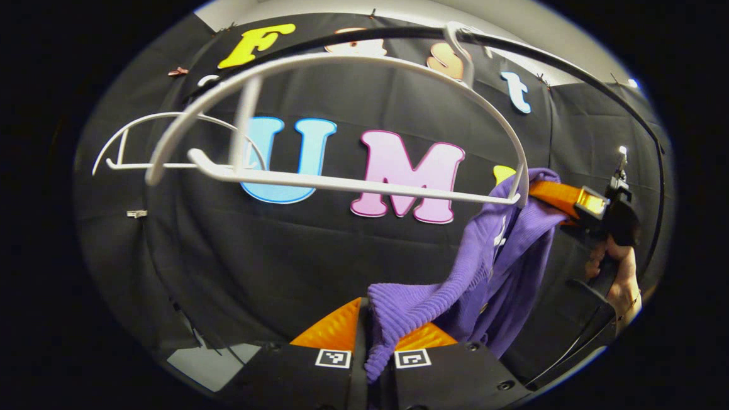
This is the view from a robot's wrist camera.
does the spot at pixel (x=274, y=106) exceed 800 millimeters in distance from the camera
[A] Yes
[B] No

B

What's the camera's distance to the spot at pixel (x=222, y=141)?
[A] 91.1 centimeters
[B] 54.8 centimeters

B

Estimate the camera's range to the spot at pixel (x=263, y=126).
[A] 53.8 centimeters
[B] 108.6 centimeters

A

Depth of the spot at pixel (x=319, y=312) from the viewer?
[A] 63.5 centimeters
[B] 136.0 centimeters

A

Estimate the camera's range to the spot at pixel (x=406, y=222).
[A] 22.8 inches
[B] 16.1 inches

A

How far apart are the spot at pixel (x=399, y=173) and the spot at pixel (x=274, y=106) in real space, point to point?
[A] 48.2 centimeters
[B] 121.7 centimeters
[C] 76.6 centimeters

A

